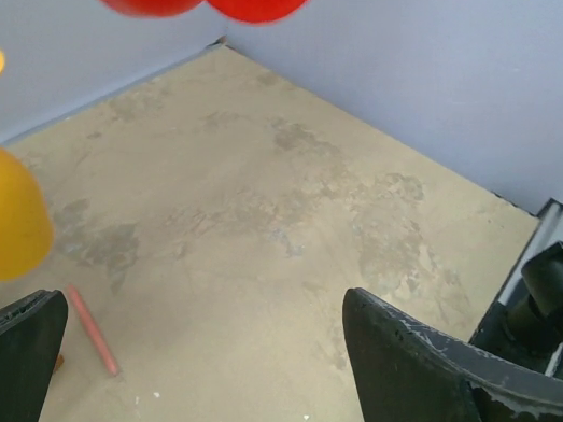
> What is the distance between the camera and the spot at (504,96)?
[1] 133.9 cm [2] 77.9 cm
2
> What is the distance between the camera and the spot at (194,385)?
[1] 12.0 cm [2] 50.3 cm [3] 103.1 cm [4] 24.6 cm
2
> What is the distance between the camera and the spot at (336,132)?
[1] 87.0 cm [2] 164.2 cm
1
